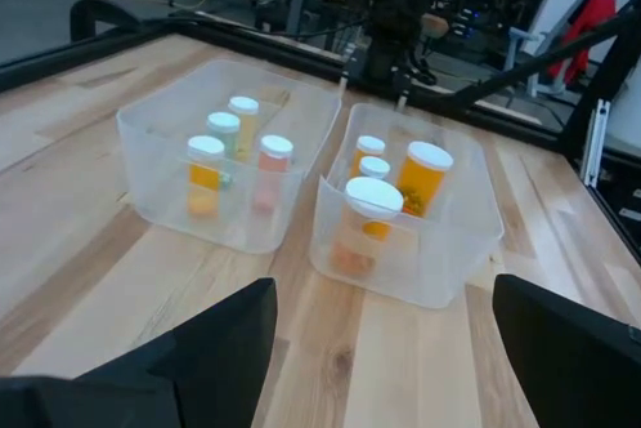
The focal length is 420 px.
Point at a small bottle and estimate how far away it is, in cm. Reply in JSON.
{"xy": [427, 164], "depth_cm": 39.4}
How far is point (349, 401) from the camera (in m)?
0.250
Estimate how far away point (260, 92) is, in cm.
59.2
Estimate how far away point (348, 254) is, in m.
0.314
